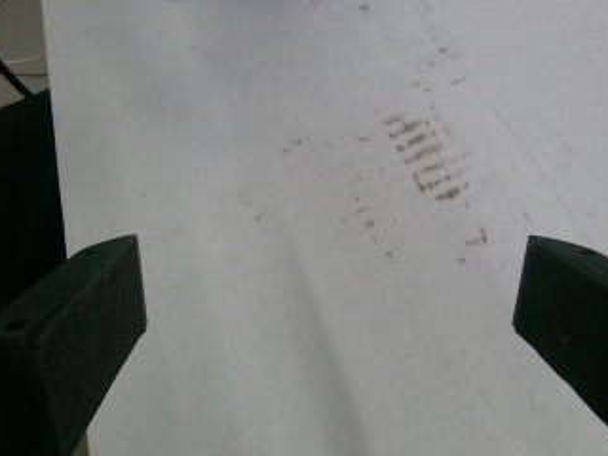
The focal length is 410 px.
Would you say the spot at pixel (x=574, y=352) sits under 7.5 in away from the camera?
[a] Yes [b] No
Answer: [a] Yes
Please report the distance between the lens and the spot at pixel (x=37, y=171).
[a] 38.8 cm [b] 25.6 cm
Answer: [a] 38.8 cm
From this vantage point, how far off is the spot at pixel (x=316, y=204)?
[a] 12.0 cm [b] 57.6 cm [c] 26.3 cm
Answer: [c] 26.3 cm
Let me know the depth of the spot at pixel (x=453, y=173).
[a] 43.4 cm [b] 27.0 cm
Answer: [b] 27.0 cm
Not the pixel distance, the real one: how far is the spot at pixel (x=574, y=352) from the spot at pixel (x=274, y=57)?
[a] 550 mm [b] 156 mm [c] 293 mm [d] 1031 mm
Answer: [c] 293 mm
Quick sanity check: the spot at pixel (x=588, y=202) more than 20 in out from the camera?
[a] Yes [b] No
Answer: [b] No
